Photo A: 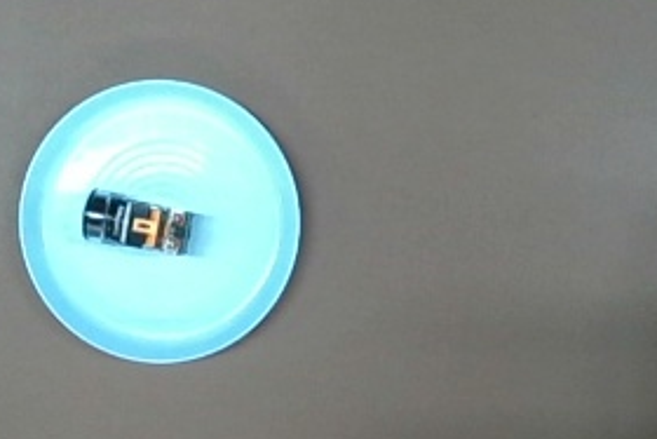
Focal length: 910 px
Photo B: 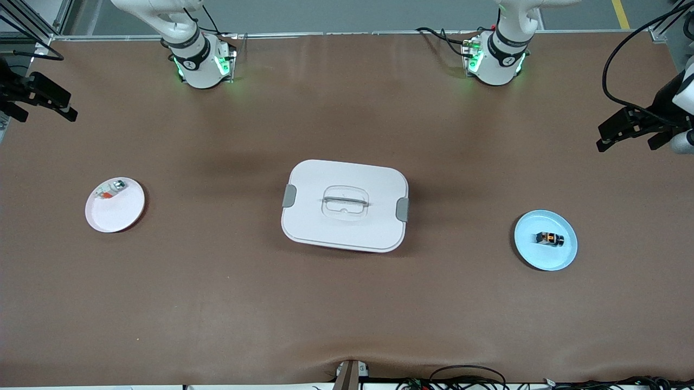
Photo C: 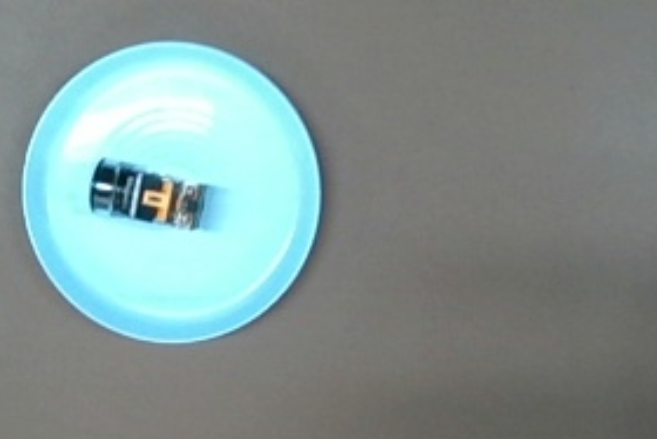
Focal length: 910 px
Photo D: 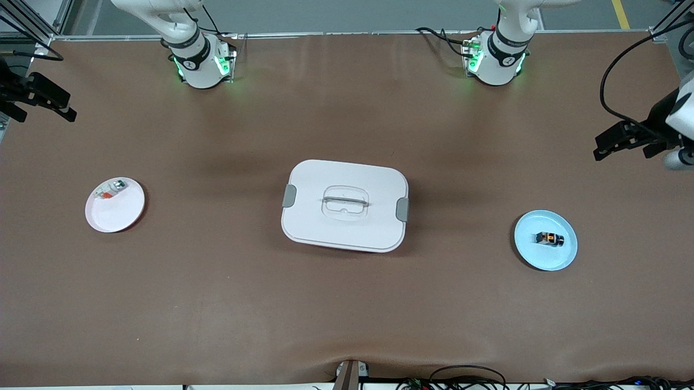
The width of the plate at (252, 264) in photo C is 18.7 cm.
